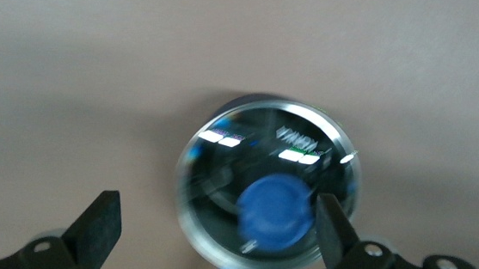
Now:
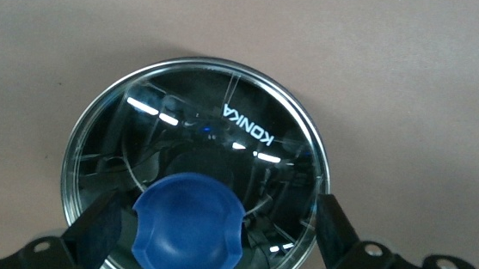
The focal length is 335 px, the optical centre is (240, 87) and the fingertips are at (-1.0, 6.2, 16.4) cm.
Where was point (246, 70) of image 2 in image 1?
[286, 104]
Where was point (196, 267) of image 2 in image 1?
[283, 238]
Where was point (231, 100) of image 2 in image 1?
[280, 126]
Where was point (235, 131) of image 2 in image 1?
[286, 147]
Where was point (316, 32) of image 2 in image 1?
[325, 61]
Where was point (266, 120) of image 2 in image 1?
[306, 135]
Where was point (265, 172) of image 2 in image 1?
[312, 168]
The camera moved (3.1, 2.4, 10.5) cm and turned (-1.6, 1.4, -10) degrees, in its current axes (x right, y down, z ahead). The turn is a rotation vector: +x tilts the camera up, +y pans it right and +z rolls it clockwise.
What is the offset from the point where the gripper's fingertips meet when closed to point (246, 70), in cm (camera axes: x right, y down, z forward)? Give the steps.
In image 1: (286, 104)
Lens distortion: small
With the camera's turn undone = (286, 104) rotated by (1.6, -1.4, 10) degrees = (275, 102)
Shift in y = 102 - 70 = 32 px
Pixels from centre = 102 - 87 = 15 px
Depth = (focal length * move down - pixels from centre * move ahead) / shift = (335 * 2.4 - 15 * 10.5) / 32 = (804 - 157.5) / 32 = 646.5 / 32 = 20.2 cm
Right of the camera = (x - centre x) * depth / focal length = (246 - 240) * 20.2 / 335 = 0.4 cm
Down from the camera = (y - centre y) * depth / focal length = (70 - 87) * 20.2 / 335 = -1.0 cm
From the fingertips = (right, down, depth) - fingertips = (0.4, -1.0, 20.2) - (-1.0, 6.2, 16.4) = (1.4, -7.2, 3.8) cm
Is that point where the fingertips would close? no
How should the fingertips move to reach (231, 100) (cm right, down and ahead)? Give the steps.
In image 1: (280, 126)
Lens distortion: small
With the camera's turn undone = (280, 126) rotated by (1.6, -1.4, 10) degrees = (265, 122)
Shift in x = 265 - 231 = 34 px
Pixels from centre = 265 - 240 = 25 px
Depth = (focal length * move right - pixels from centre * move ahead) / shift = (335 * 3.1 - 25 * 10.5) / 34 = (1038.5 - 262.5) / 34 = 776 / 34 = 22.8 cm
Right of the camera = (x - centre x) * depth / focal length = (231 - 240) * 22.8 / 335 = -0.6 cm
Down from the camera = (y - centre y) * depth / focal length = (100 - 87) * 22.8 / 335 = 0.9 cm
From the fingertips = (right, down, depth) - fingertips = (-0.6, 0.9, 22.8) - (-1.0, 6.2, 16.4) = (0.4, -5.3, 6.4) cm
Is that point where the fingertips would close? no
